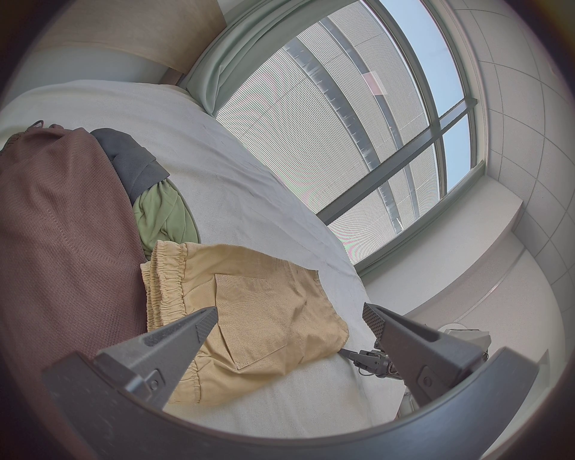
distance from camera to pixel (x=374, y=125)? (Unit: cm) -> 106.6 cm
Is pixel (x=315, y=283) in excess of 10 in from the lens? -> yes
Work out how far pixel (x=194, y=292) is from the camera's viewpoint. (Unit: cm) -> 15.1 cm
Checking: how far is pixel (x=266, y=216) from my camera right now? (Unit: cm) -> 52.1 cm
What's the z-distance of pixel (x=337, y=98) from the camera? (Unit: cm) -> 89.8 cm
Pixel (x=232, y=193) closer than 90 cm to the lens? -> yes
